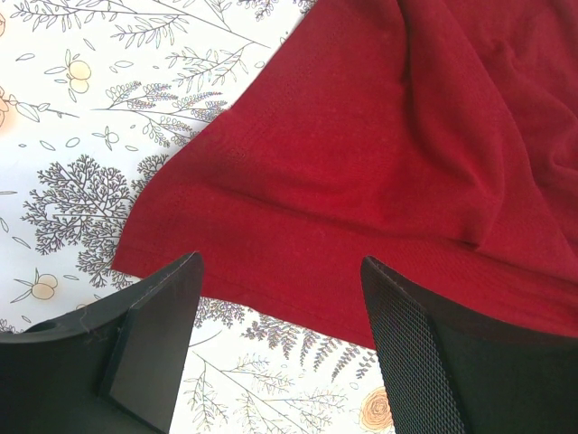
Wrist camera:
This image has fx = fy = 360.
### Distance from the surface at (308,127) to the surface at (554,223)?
0.220 m

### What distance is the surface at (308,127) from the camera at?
0.219 m

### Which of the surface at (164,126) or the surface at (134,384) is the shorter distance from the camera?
the surface at (134,384)

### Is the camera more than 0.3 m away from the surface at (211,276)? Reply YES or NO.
NO

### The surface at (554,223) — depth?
0.280 m

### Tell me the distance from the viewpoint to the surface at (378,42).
0.221 m

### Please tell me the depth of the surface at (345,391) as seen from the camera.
0.267 m

